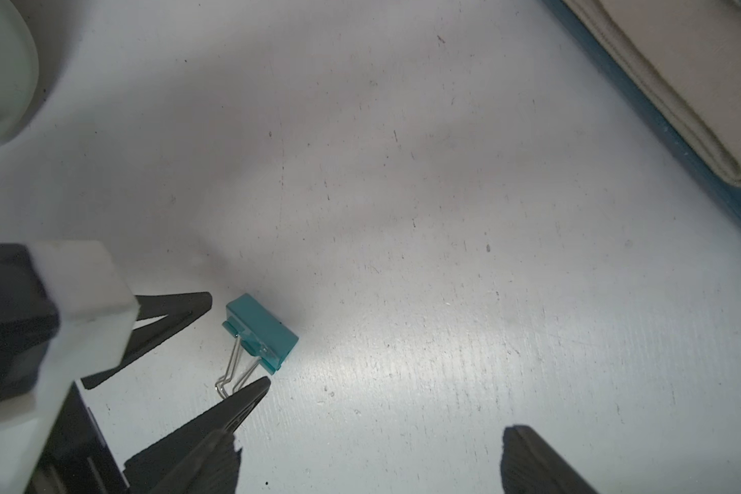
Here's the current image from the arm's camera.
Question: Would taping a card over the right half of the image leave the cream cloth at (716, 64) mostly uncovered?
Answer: no

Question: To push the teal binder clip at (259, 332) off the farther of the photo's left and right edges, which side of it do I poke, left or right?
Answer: left

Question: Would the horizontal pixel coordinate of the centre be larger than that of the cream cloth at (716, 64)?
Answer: no

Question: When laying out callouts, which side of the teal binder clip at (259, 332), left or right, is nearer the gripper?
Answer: right

